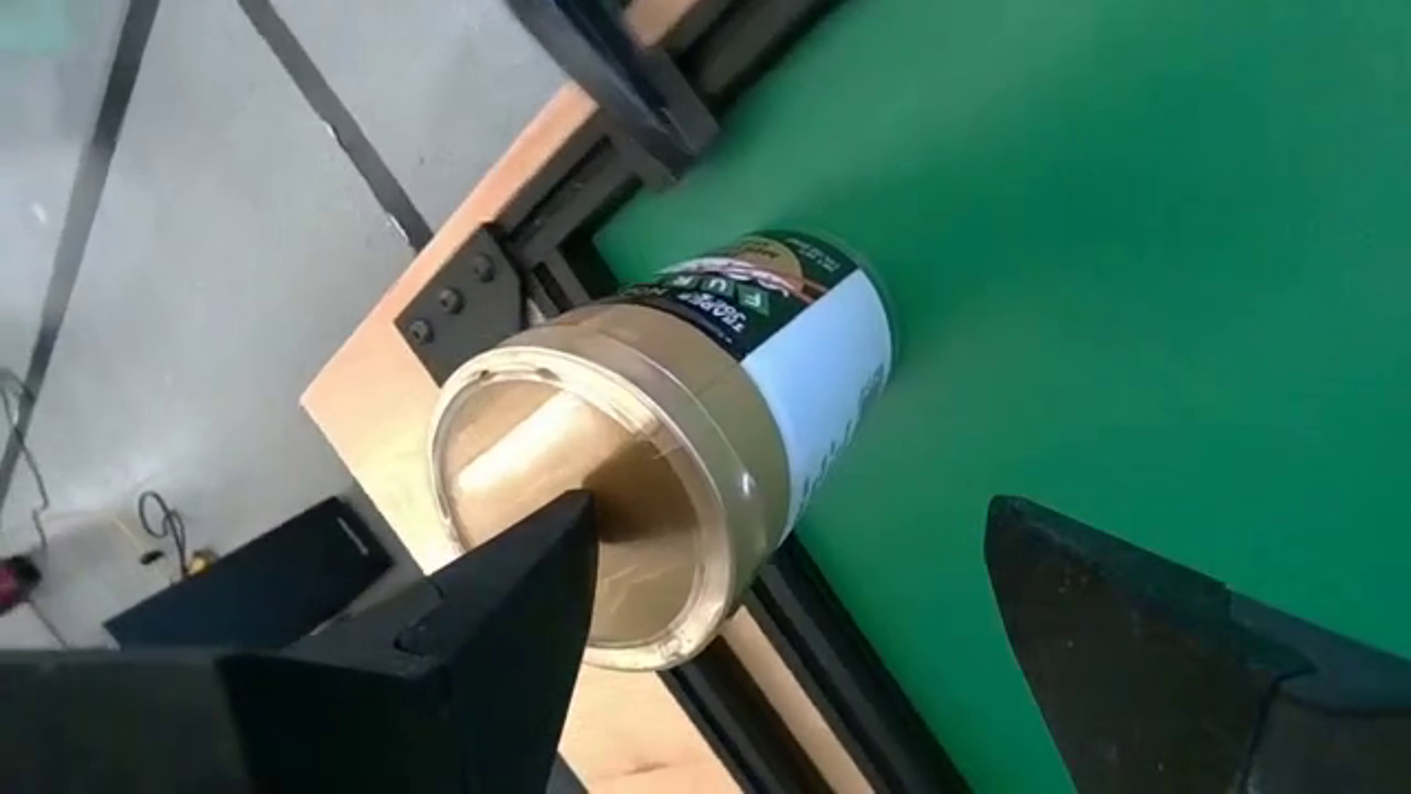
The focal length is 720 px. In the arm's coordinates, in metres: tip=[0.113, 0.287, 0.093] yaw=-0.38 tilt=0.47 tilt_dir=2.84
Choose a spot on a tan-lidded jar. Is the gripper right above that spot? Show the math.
Tan-lidded jar: pixel (644, 406)
Going straight down, the gripper lands at: (784, 521)
Error right in the picture ≈ -0.017 m
Error up in the picture ≈ 0.020 m
Picture right, in the arm's axes = (cos(yaw), sin(yaw)) = (cos(-0.38), sin(-0.38)) = (0.929, -0.371)
Picture up, in the arm's axes = (-sin(yaw), cos(yaw)) = (0.371, 0.929)
Move = error right × picture right + error up × picture up = -0.017 × (0.929, -0.371) + 0.020 × (0.371, 0.929) = (-0.008, 0.025) m
New position = tip + move = (0.113, 0.287) + (-0.008, 0.025) = (0.105, 0.312) m
Distance to move = √((-0.008)² + 0.025²) = 0.026 m
Lined up (within 0.02 m)? 0.026 ≥ 0.02, so no
